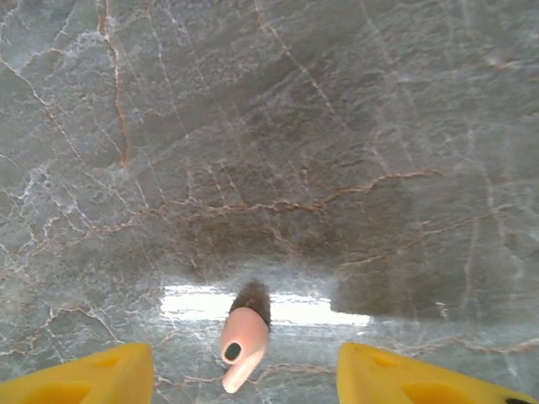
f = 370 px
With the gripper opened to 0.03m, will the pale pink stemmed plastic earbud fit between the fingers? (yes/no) Yes
